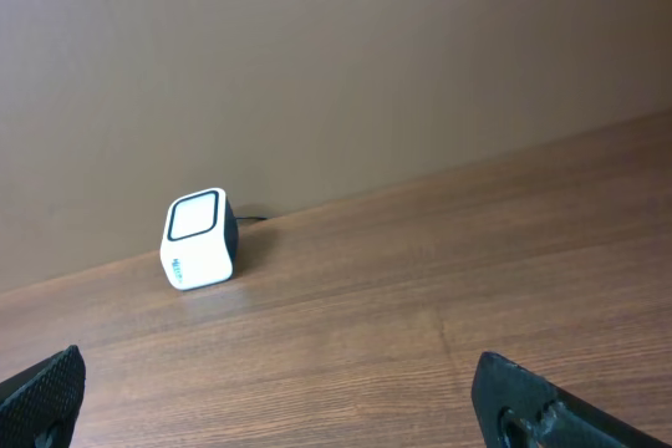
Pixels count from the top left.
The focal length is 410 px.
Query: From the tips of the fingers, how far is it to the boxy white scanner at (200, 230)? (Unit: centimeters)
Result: roughly 43.5 cm
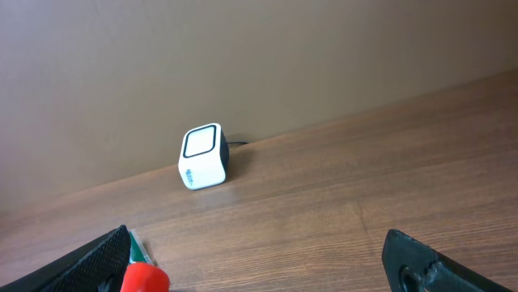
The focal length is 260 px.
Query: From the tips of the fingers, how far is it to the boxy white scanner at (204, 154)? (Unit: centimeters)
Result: roughly 42.6 cm
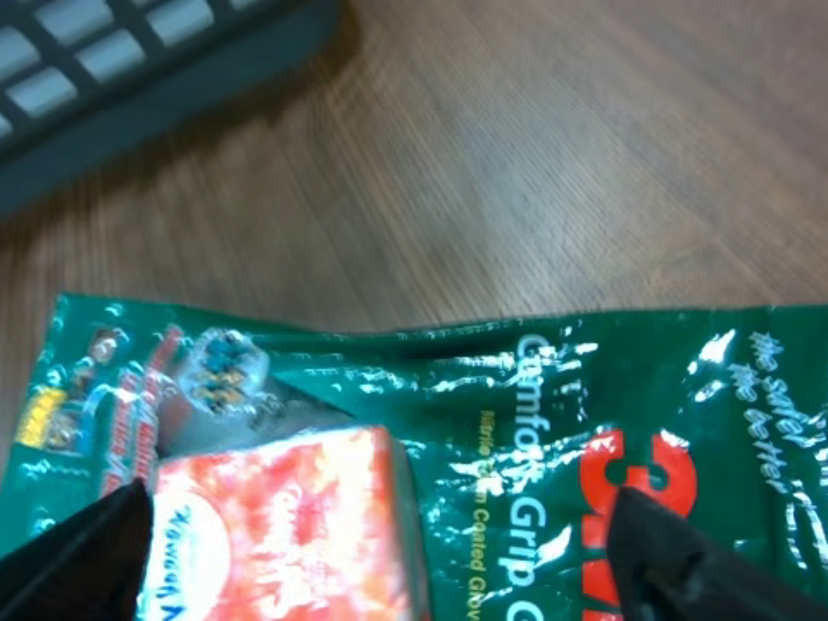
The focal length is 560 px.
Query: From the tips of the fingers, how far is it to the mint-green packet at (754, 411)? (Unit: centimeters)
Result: roughly 12.4 cm
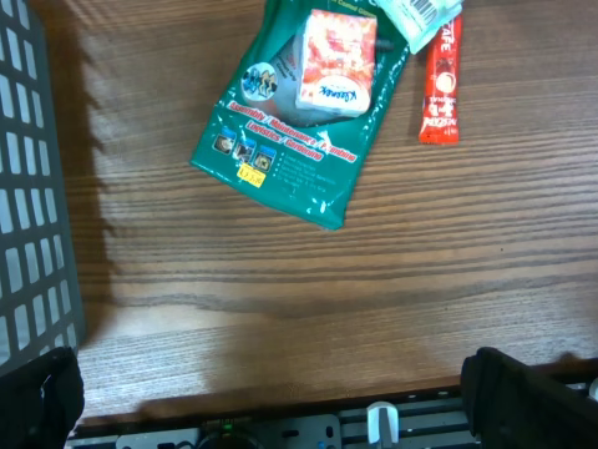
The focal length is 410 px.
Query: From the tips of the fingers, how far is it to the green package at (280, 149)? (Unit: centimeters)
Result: roughly 25.6 cm
